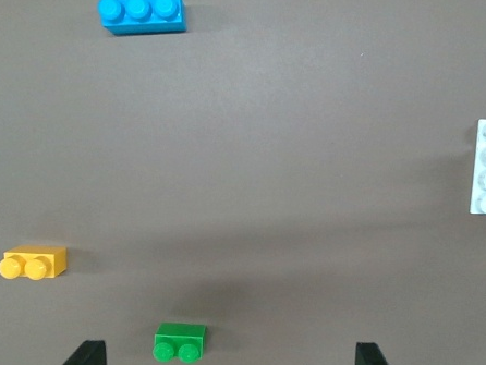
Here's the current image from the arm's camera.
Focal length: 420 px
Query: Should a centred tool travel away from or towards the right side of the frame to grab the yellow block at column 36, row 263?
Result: Away from
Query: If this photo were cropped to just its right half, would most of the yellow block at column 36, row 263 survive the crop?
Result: No
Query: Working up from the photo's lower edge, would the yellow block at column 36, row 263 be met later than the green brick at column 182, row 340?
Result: Yes
